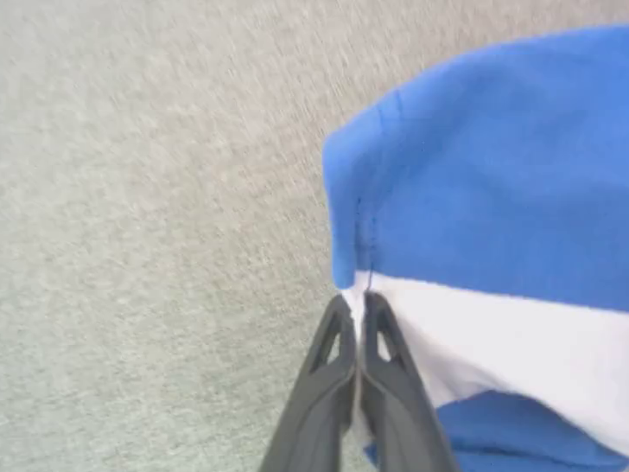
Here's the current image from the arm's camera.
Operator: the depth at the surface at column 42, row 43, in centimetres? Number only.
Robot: 20.1
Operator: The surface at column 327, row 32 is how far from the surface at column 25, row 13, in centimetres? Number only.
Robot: 14.3
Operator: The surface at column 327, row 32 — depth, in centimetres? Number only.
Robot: 17.2
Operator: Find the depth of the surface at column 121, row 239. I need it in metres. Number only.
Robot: 0.166
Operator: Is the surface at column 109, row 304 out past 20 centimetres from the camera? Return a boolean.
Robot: False
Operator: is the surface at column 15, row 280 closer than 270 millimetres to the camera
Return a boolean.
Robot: True
